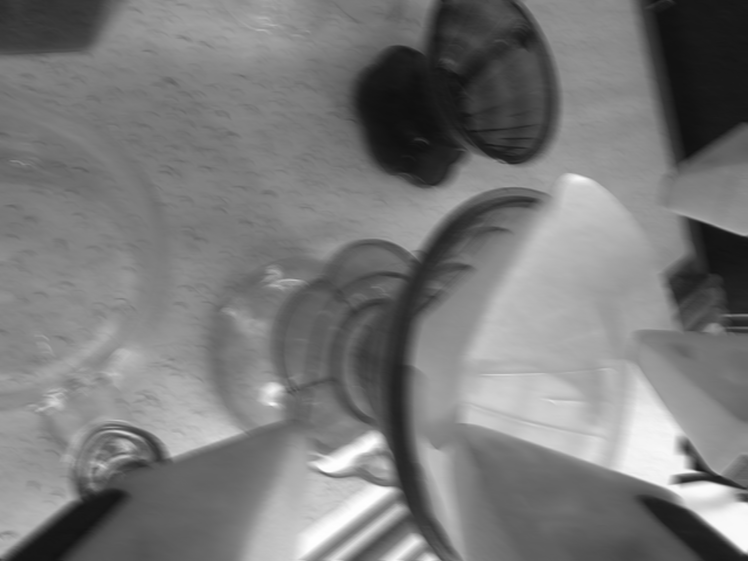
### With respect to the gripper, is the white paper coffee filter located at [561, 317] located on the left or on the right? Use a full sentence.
The lateral correction needed for the white paper coffee filter located at [561, 317] is to the right.

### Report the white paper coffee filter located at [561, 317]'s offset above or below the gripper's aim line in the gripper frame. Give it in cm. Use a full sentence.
For the arm to point straight at the white paper coffee filter located at [561, 317], its up/down shift in the gripper's own frame is 0.1cm up.

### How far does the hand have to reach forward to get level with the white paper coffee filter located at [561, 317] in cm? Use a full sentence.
To be level with the white paper coffee filter located at [561, 317], the gripper must still advance 4.9cm.

